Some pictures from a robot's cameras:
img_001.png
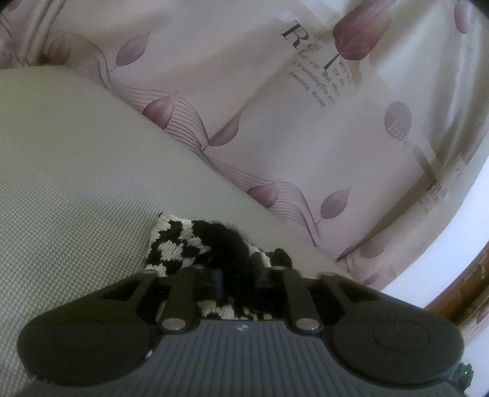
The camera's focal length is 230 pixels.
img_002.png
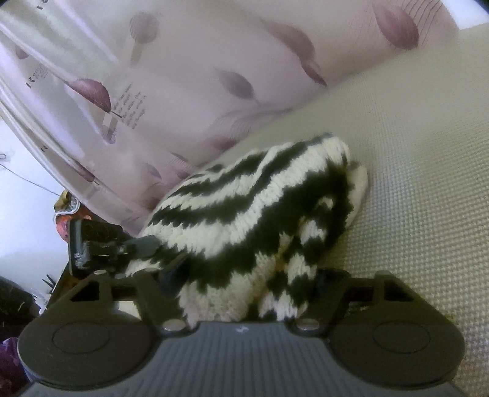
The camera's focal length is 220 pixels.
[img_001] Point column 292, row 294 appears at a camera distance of eight centimetres.
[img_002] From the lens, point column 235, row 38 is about thirty-one centimetres away.
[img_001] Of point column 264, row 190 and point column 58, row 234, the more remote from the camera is point column 264, row 190.
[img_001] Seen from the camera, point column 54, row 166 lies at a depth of sixteen centimetres.
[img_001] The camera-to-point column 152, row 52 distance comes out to thirty-two centimetres.
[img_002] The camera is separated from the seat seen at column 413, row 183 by eleven centimetres.
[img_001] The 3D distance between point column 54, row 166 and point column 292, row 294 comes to twenty-two centimetres.
